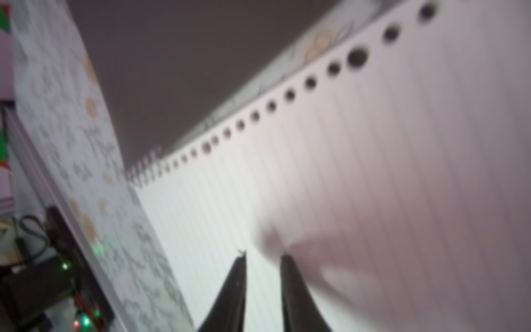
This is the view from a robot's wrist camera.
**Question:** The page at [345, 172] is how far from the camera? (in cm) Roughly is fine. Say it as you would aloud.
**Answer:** eight centimetres

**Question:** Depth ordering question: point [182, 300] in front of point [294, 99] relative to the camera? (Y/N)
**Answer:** N

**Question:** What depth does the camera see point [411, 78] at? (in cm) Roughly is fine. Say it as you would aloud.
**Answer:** six centimetres

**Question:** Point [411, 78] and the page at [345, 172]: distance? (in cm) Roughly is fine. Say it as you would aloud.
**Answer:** four centimetres

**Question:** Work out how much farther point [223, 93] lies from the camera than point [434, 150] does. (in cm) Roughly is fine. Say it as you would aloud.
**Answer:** three centimetres

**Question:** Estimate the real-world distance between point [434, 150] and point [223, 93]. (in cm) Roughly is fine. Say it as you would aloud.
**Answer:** nine centimetres

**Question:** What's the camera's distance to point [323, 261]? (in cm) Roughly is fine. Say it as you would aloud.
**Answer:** nine centimetres

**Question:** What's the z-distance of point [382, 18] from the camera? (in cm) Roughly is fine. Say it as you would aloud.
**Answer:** six centimetres

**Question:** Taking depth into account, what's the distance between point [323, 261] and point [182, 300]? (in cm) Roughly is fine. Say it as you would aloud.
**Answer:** thirteen centimetres

